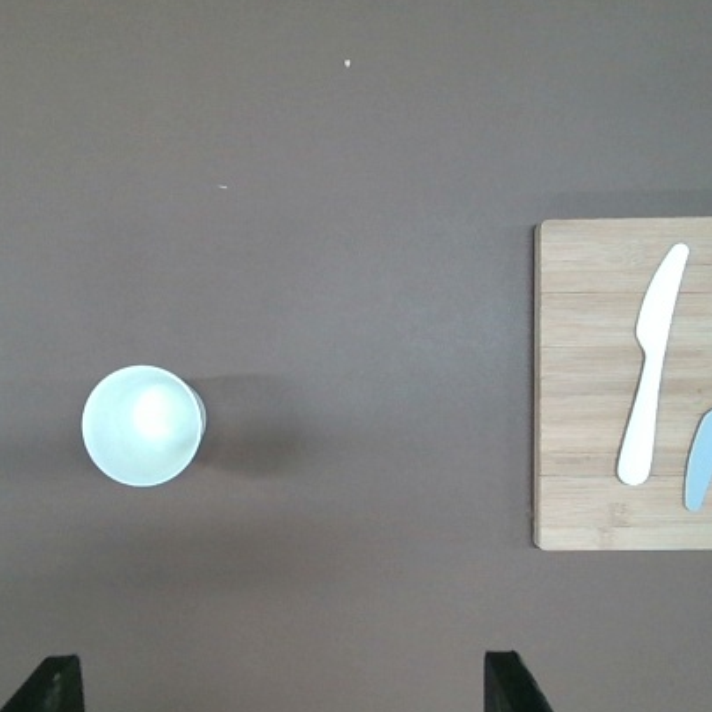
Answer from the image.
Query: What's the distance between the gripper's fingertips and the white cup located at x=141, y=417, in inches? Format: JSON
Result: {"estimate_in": 14.4}
